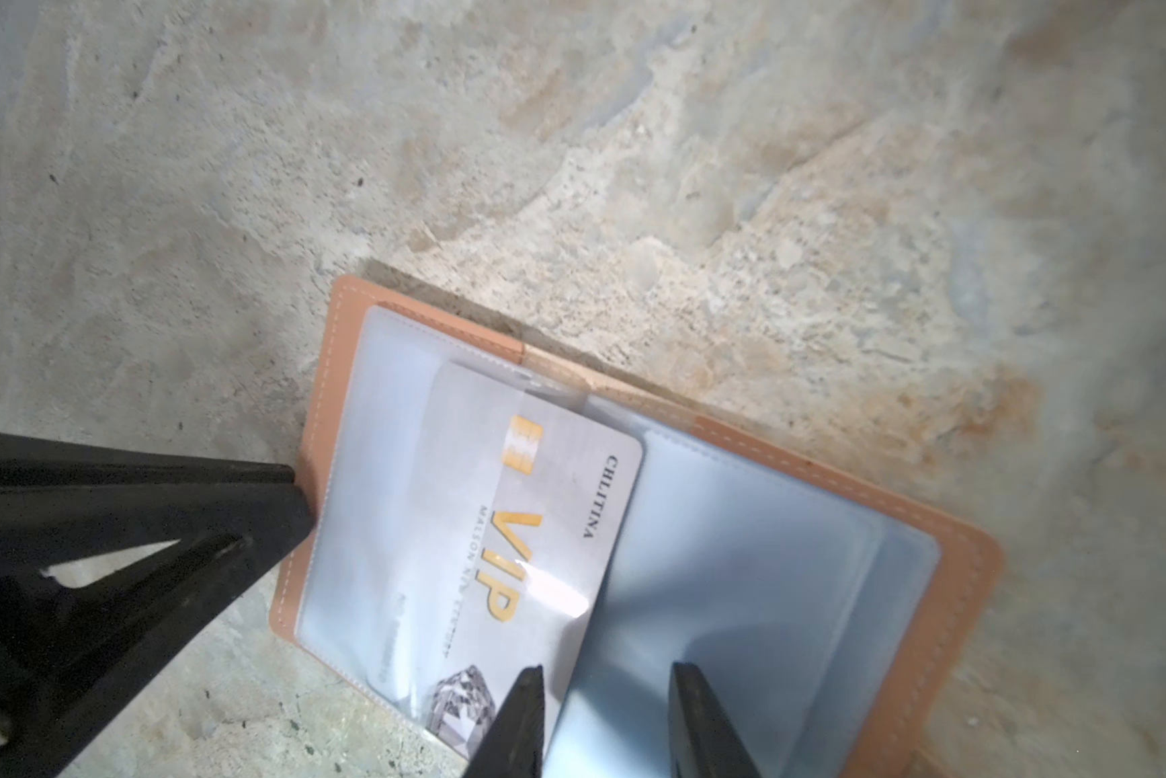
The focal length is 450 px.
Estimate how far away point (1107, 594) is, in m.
0.078
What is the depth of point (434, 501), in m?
0.117
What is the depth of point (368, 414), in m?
0.124
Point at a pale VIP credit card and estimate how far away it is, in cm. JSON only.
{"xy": [524, 475], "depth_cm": 10.8}
